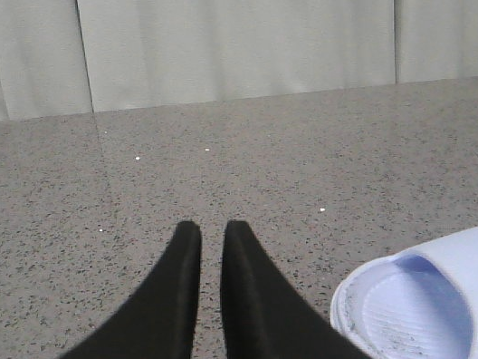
How far should the end effector advance along its axis to be level with the slipper located at (425, 303)? Use cm. Just the number.
7.0

Where's the slipper located at (425, 303) relative to the claw, left or right?
right

